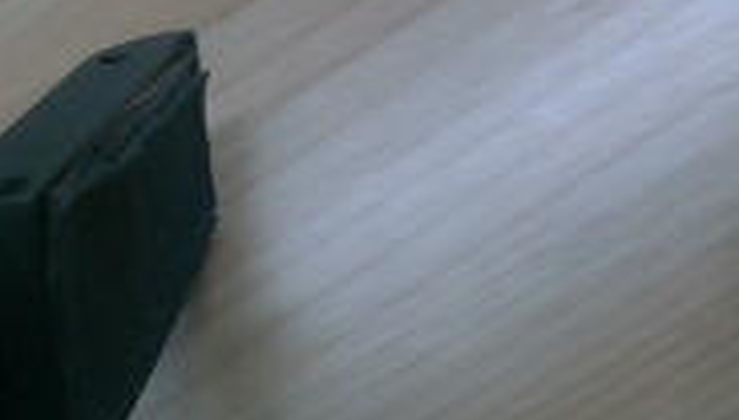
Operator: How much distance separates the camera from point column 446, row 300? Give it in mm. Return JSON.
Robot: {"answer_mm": 107}
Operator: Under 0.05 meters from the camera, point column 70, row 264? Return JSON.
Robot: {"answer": false}
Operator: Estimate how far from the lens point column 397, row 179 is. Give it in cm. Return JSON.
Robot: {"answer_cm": 11.1}
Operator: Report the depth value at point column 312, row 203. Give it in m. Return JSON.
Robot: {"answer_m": 0.111}
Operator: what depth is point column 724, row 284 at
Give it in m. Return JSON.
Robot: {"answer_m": 0.104}
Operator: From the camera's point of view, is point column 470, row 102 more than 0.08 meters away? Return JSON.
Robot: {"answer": true}
